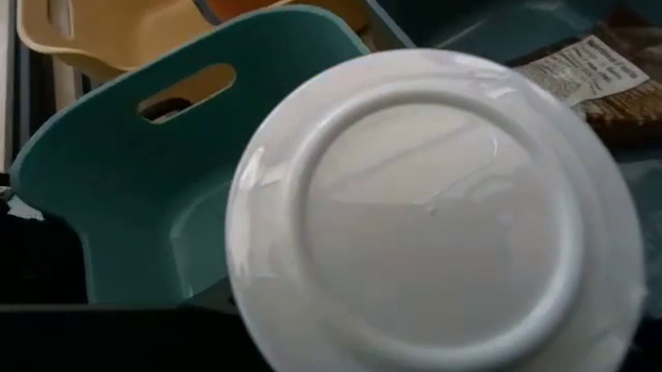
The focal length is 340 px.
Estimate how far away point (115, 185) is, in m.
0.18
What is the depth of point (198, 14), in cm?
26.9
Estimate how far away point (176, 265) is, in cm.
18.5
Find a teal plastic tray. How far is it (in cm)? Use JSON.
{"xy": [125, 207], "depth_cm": 18.1}
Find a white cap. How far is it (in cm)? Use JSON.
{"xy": [434, 216], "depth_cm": 5.8}
